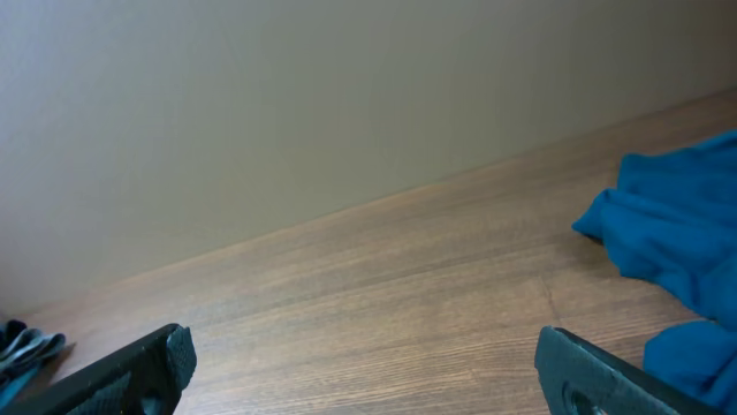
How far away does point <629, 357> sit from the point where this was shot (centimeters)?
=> That's 25.1 cm.
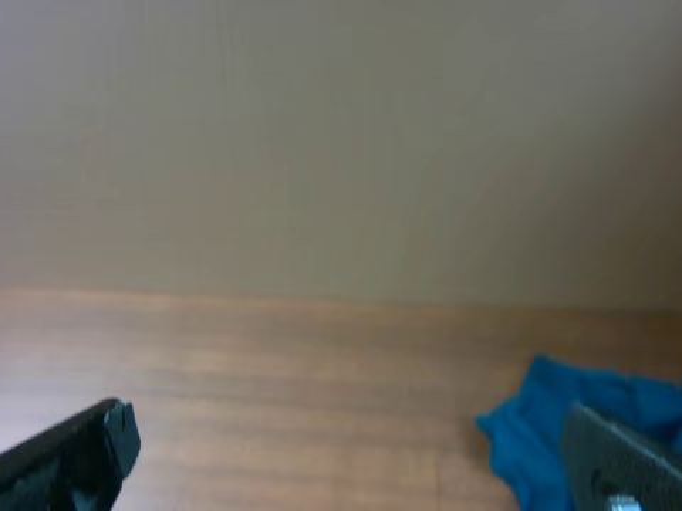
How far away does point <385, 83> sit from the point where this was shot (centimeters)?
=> That's 58.3 cm.
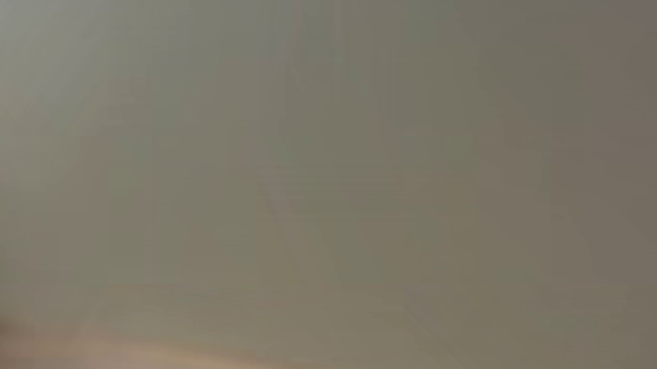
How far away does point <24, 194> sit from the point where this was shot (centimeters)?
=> That's 92.5 cm.
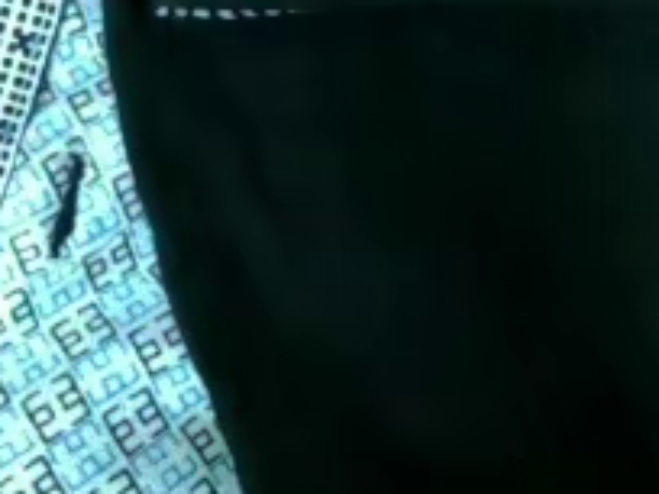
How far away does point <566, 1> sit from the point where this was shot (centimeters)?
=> That's 13.5 cm.
